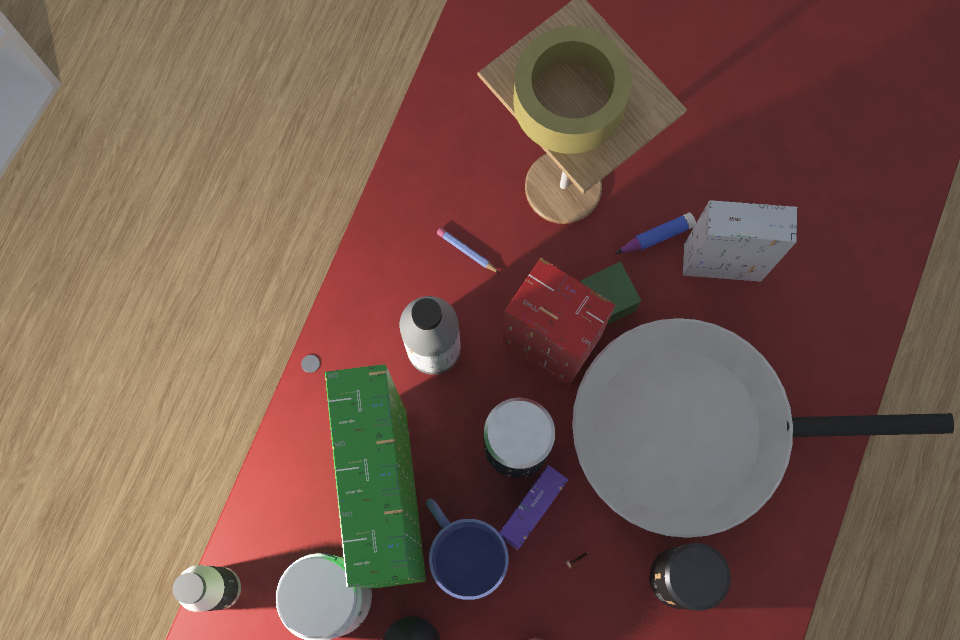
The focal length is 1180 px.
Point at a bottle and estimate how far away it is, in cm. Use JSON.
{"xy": [431, 334], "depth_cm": 119.8}
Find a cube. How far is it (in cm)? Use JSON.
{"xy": [615, 290], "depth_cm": 131.2}
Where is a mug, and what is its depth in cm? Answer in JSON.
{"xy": [467, 556], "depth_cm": 129.3}
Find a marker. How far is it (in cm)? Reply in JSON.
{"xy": [660, 233], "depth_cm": 136.0}
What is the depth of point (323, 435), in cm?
132.8
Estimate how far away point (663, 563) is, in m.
1.203
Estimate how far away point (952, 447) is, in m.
2.018
